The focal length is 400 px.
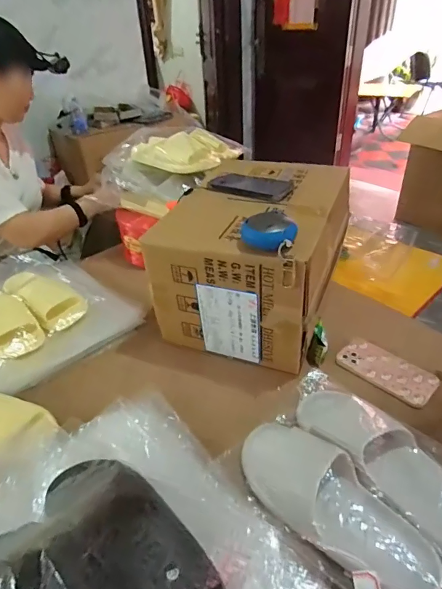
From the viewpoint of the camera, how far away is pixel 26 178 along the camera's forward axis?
112.7cm

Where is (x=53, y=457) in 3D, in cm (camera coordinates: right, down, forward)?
(-23.7, 23.2, 56.6)

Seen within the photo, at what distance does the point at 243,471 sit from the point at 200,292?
28.2 cm

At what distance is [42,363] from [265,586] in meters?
0.524

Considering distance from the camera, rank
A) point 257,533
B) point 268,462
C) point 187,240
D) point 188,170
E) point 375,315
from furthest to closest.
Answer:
point 375,315 > point 188,170 > point 187,240 > point 268,462 > point 257,533

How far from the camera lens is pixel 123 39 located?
227.9 centimetres

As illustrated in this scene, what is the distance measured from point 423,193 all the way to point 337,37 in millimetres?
1166

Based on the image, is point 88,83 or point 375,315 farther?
point 88,83

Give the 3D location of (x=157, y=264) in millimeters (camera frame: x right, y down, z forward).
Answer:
(-106, -50, 665)

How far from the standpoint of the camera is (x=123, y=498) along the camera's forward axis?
46.3cm

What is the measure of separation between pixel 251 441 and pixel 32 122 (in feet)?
7.045

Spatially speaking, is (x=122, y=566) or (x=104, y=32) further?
(x=104, y=32)

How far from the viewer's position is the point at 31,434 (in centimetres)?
59.7

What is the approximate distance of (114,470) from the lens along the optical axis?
1.639 ft

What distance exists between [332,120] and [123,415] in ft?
8.346

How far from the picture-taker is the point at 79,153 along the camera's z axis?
7.024 feet

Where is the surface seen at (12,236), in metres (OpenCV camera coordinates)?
(-0.515, -0.144, 0.988)

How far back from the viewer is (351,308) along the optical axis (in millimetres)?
1066

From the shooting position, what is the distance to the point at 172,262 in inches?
25.75

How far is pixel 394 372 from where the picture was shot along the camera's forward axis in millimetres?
683

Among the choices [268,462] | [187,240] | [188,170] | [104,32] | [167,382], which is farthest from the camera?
[104,32]

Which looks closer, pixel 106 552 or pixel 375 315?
pixel 106 552

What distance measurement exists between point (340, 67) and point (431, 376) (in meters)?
2.368
